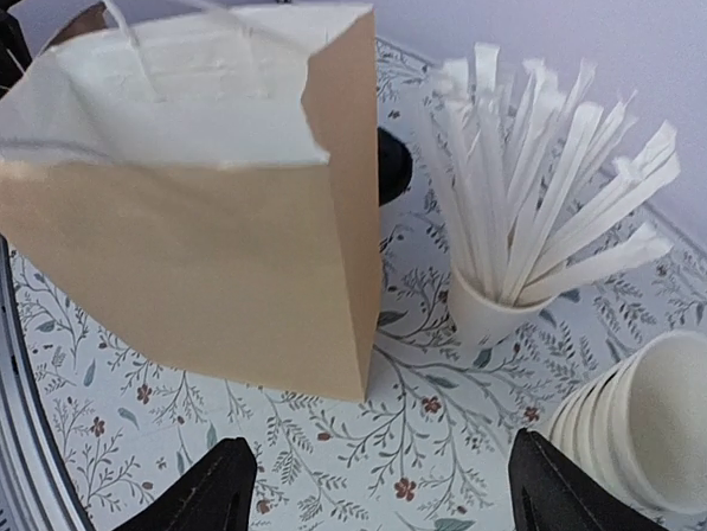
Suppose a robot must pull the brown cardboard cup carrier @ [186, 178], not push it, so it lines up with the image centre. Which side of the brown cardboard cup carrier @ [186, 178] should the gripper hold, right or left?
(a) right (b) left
(a) right
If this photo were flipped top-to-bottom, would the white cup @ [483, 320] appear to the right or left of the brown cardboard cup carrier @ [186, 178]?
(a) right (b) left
(a) right
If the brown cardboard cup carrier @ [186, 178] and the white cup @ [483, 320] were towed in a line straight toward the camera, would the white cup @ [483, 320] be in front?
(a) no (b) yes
(a) no
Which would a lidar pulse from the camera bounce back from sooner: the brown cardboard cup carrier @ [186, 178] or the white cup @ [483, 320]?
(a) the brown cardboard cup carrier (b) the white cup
(a) the brown cardboard cup carrier
